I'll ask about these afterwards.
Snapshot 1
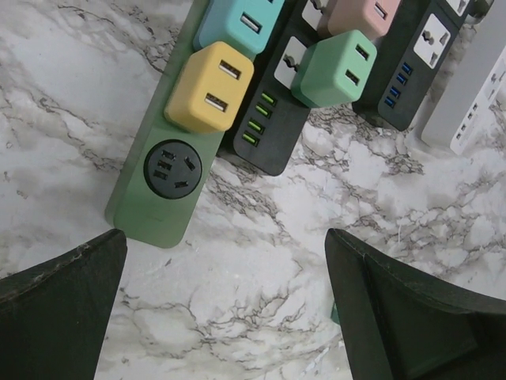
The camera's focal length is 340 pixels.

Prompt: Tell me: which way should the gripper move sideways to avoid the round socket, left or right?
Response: right

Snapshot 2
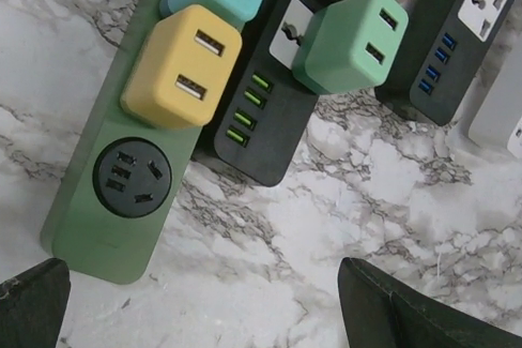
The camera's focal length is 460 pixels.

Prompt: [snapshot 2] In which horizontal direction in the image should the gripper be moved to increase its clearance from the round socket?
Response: right

